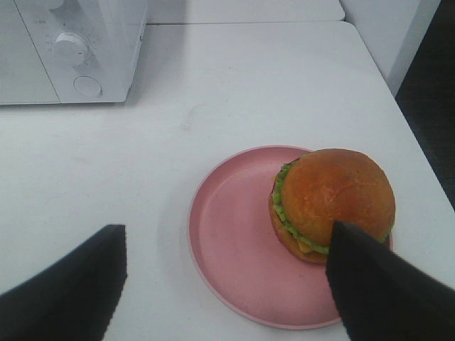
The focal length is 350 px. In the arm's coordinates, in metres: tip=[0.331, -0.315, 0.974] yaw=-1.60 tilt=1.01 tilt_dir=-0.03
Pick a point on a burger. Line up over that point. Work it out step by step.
Burger: at (330, 192)
Where the gripper would land: below the picture
Gap right in the picture ≈ 0.095 m
Gap up in the picture ≈ 0.113 m
Picture right, in the arm's axes = (cos(yaw), sin(yaw)) = (cos(-1.60), sin(-1.60)) = (-0.029, -1.000)
Picture up, in the arm's axes = (-sin(yaw), cos(yaw)) = (1.000, -0.029)
Move = gap right · picture right + gap up · picture up = 0.095 · (-0.029, -1.000) + 0.113 · (1.000, -0.029) = (0.110, -0.098) m
Goal = tip + move = (0.331, -0.315) + (0.110, -0.098) = (0.441, -0.413) m
Distance to move = √(0.110² + (-0.098)²) = 0.147 m
Lined up already (within 0.02 m)? 0.147 ≥ 0.02, so no
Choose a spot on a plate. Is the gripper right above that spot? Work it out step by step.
Plate: at (234, 249)
Where the gripper would land: below the picture
Gap right in the picture ≈ 0.014 m
Gap up in the picture ≈ 0.100 m
Picture right, in the arm's axes = (cos(yaw), sin(yaw)) = (cos(-1.60), sin(-1.60)) = (-0.029, -1.000)
Picture up, in the arm's axes = (-sin(yaw), cos(yaw)) = (1.000, -0.029)
Move = gap right · picture right + gap up · picture up = 0.014 · (-0.029, -1.000) + 0.100 · (1.000, -0.029) = (0.100, -0.017) m
Goal = tip + move = (0.331, -0.315) + (0.100, -0.017) = (0.431, -0.332) m
Distance to move = √(0.100² + (-0.017)²) = 0.101 m
Lined up (within 0.02 m)? 0.101 ≥ 0.02, so no
